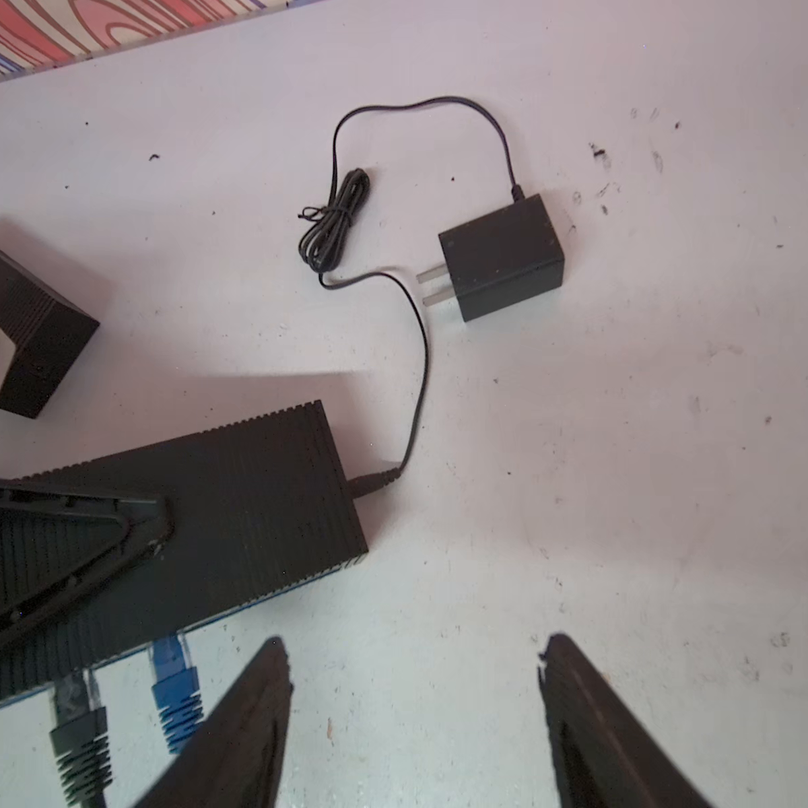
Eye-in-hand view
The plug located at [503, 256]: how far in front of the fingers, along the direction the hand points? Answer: 142 millimeters.
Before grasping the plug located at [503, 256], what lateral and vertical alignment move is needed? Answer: 44 millimeters right; 51 millimeters up.
